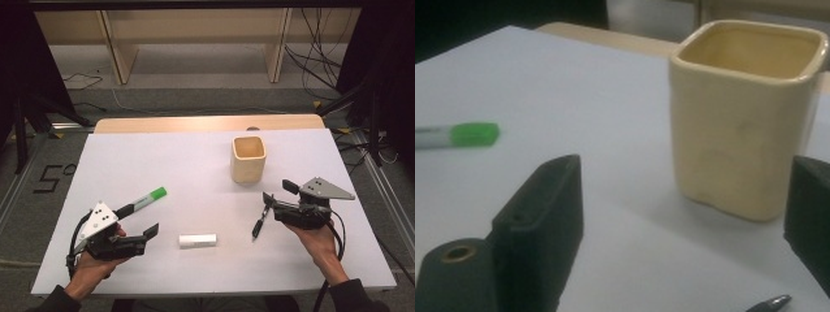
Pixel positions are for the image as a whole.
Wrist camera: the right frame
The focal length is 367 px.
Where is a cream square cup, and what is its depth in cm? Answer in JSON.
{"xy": [748, 117], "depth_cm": 20.6}
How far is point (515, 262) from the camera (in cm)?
6.7
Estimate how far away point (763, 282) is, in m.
0.223
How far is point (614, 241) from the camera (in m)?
0.254
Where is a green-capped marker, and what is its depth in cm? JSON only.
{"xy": [439, 137], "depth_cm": 35.4}
